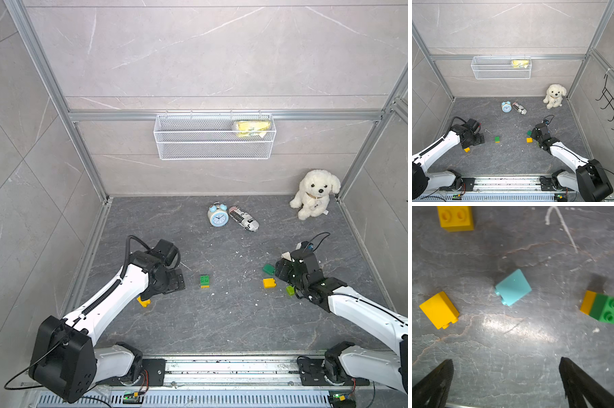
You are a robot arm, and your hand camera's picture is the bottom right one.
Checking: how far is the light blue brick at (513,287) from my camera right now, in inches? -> 5.9
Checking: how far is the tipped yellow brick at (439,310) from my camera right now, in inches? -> 5.9
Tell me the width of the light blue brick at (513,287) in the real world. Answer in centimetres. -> 3.9
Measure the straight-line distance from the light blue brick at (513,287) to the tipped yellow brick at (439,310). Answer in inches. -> 4.0
